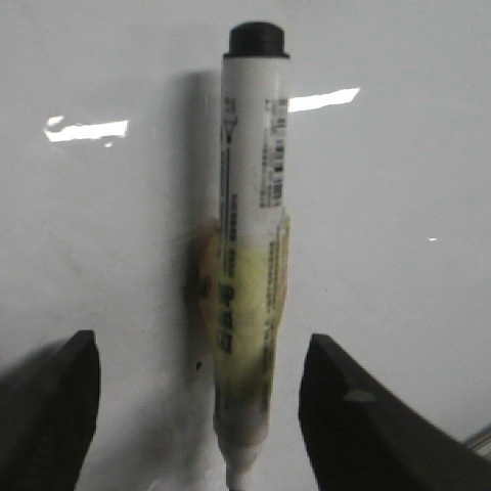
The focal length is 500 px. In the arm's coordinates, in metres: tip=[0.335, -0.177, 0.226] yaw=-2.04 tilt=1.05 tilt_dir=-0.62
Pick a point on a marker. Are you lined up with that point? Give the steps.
Marker: pixel (255, 226)
Spot straight below the gripper: (161, 425)
Error right in the image ≈ 0.006 m
Error up in the image ≈ 0.026 m
Image right, in the arm's axes = (cos(yaw), sin(yaw)) = (cos(-2.04), sin(-2.04)) = (-0.452, -0.892)
Image up, in the arm's axes = (-sin(yaw), cos(yaw)) = (0.892, -0.452)
Move = error right · image right + error up · image up = 0.006 · (-0.452, -0.892) + 0.026 · (0.892, -0.452) = (0.020, -0.017) m
Target = tip + move = (0.335, -0.177) + (0.020, -0.017) = (0.355, -0.194) m
Distance to move = √(0.020² + (-0.017)²) = 0.026 m
Lined up (within 0.02 m)? 0.026 ≥ 0.02, so no
